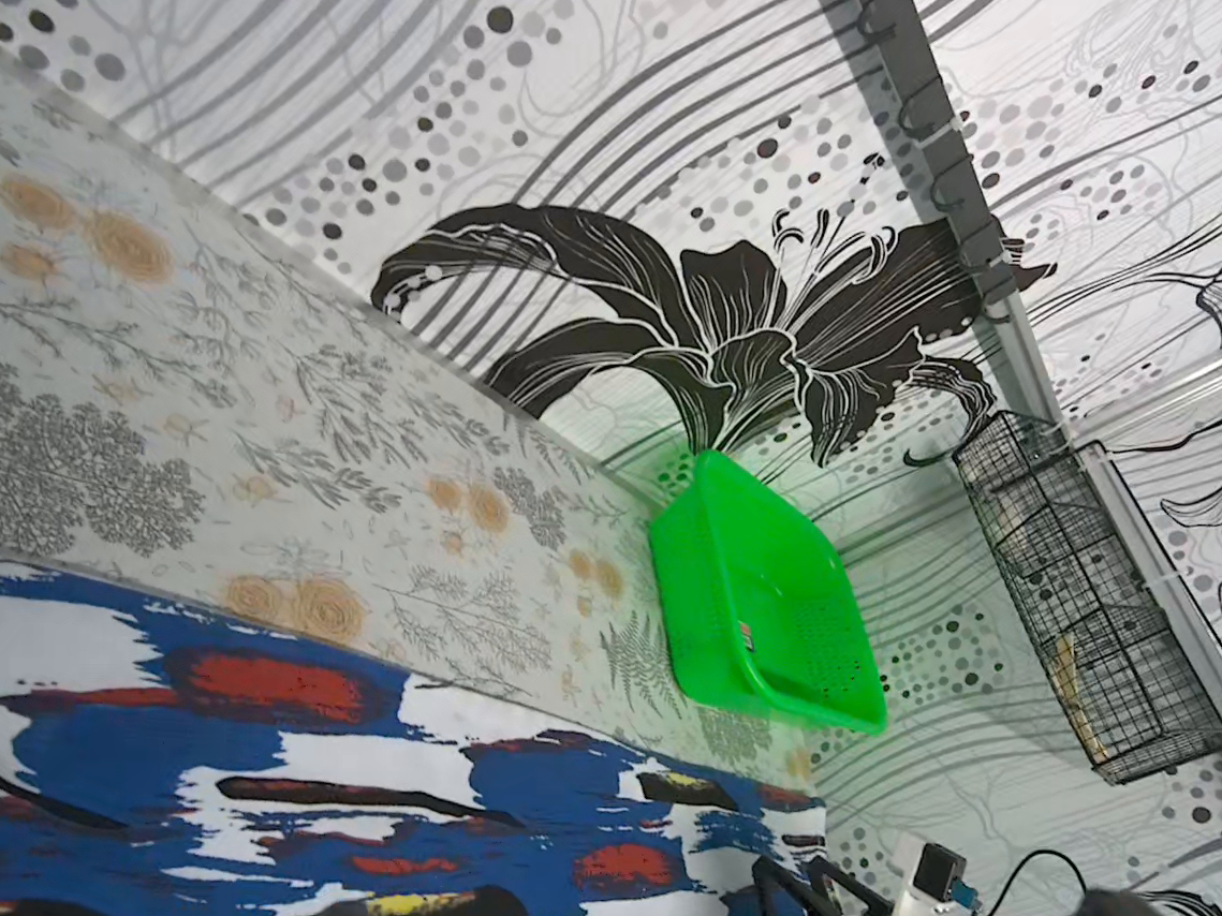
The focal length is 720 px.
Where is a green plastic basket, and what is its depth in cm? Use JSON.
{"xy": [754, 589], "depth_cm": 95.7}
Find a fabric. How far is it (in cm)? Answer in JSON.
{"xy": [25, 786], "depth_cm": 28.0}
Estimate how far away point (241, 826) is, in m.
0.34
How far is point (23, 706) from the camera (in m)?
0.29
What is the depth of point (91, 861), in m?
0.29
